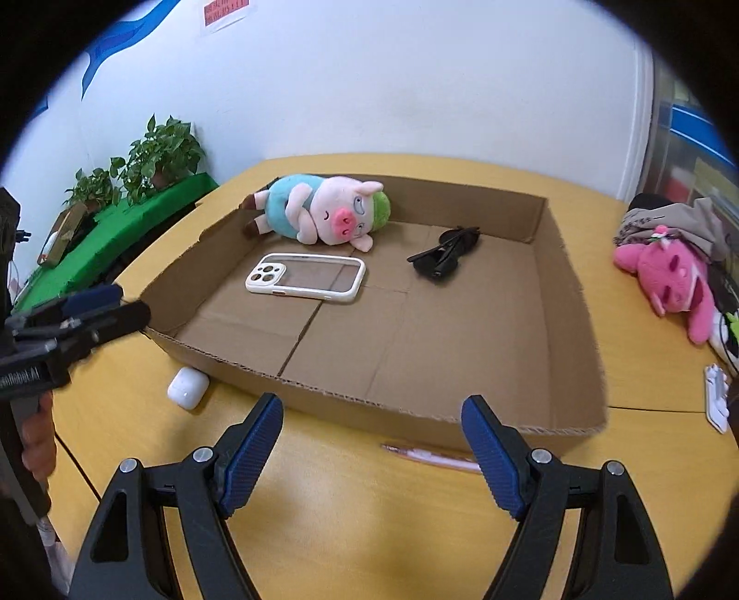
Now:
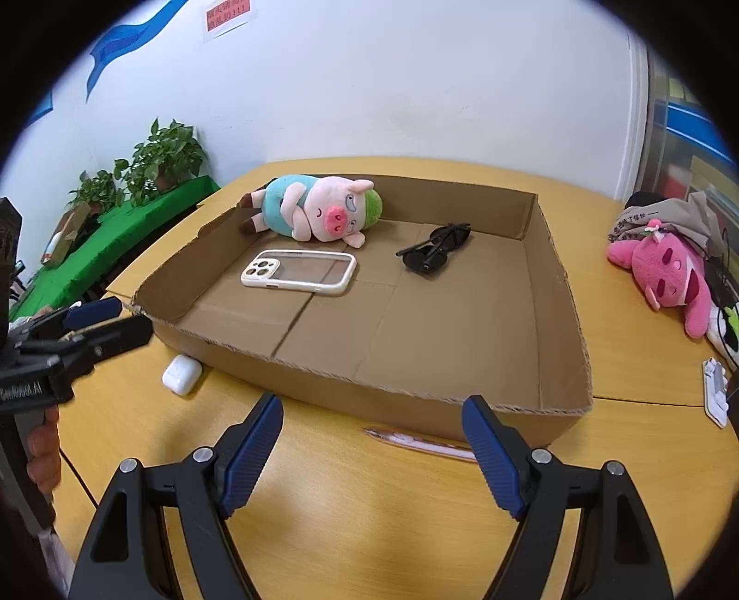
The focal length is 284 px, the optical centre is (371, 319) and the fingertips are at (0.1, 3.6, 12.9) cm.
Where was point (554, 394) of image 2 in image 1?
[568, 409]
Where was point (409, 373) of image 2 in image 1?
[424, 387]
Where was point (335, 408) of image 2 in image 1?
[346, 423]
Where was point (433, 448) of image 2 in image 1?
[443, 461]
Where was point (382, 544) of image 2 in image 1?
[388, 551]
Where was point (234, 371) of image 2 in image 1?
[243, 385]
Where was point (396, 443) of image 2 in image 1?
[404, 455]
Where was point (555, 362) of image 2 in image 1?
[569, 377]
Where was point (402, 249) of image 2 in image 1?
[413, 255]
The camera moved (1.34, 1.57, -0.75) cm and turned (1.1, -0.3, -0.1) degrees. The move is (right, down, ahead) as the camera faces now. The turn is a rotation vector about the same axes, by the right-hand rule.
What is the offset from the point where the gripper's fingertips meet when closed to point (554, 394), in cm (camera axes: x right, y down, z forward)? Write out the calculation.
Match in image 1: (568, 409)
Lens distortion: too large to triangulate
Estimated depth ≈ 18.7 cm
Right of the camera ≈ 14.6 cm
Down from the camera ≈ 5.9 cm
Offset = (right, down, depth) - fingertips = (14.6, 5.9, 18.7) - (0.1, 3.6, 12.9) = (14.5, 2.3, 5.8) cm
Between the fingers? no
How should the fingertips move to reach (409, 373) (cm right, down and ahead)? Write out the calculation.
Match in image 1: (424, 387)
Lens distortion: small
Corrected for the turn = (424, 387) rotated by (-1.1, 0.3, 0.1) degrees = (426, 393)
Shift in y = 393 - 373 = 20 px
Pixels from centre = 393 - 319 = 74 px
Depth = (focal length × move down - pixels from centre × move ahead) / shift = (284 × 1.57 - 74 × (-0.75)) / 20 = (445.88 - (-55.5)) / 20 = 501.38 / 20 = 25.1 cm
Right of the camera = (x - centre x) × depth / focal length = (409 - 371) × 25.1 / 284 = 3.4 cm
Down from the camera = (y - centre y) × depth / focal length = (373 - 319) × 25.1 / 284 = 4.8 cm
Offset = (right, down, depth) - fingertips = (3.4, 4.8, 25.1) - (0.1, 3.6, 12.9) = (3.3, 1.2, 12.2) cm
Between the fingers? no
